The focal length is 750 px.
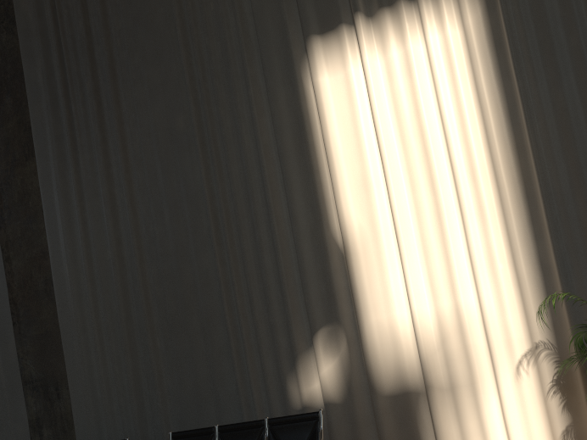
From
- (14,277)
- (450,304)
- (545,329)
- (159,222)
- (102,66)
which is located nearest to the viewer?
(545,329)

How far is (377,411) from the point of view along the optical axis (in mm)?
6920

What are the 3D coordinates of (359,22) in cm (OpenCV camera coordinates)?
(64, -188, 730)

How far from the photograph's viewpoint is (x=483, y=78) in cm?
663

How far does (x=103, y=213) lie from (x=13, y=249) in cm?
195

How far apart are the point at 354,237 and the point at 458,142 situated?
1.34 meters

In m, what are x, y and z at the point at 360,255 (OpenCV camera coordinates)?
(0.66, 0.35, 7.20)

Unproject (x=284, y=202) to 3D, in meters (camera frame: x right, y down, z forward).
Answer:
(-0.09, -0.18, 7.81)

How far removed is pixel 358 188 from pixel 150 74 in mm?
3019

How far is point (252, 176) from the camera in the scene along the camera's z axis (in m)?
7.95

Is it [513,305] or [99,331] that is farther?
[99,331]

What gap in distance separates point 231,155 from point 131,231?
1593 millimetres

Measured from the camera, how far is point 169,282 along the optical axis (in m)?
8.49

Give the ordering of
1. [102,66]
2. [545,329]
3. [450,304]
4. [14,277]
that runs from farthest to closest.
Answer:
[14,277], [102,66], [450,304], [545,329]

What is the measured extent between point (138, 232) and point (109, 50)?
2.20 meters

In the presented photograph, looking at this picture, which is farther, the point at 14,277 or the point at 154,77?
the point at 14,277

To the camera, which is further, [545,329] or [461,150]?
[461,150]

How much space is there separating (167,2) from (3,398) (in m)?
5.51

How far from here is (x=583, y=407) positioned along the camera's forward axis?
19.7 feet

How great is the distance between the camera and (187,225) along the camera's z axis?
8.42 meters

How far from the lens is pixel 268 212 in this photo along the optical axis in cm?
779

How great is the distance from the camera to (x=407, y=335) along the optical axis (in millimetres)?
6907

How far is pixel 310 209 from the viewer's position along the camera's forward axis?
7563mm
